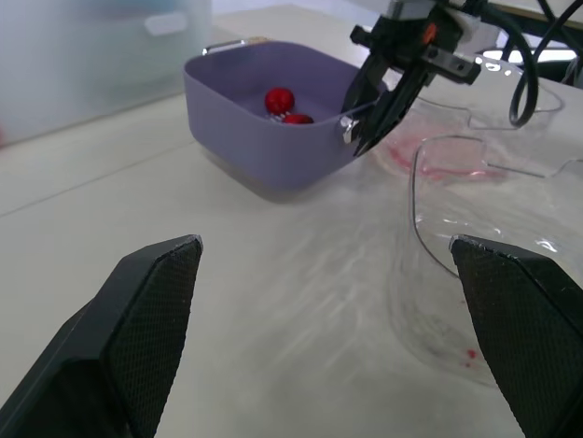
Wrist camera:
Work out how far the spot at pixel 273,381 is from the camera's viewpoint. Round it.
Its depth is about 0.19 m.
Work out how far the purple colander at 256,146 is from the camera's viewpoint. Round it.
Its depth is about 0.26 m.
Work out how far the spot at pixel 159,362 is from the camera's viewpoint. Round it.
Its depth is about 0.07 m.
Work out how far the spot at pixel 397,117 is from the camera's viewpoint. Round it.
Its depth is about 0.27 m.
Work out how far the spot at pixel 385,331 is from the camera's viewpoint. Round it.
Its depth is about 0.21 m.
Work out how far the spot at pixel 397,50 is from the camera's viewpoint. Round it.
Its depth is about 0.26 m.
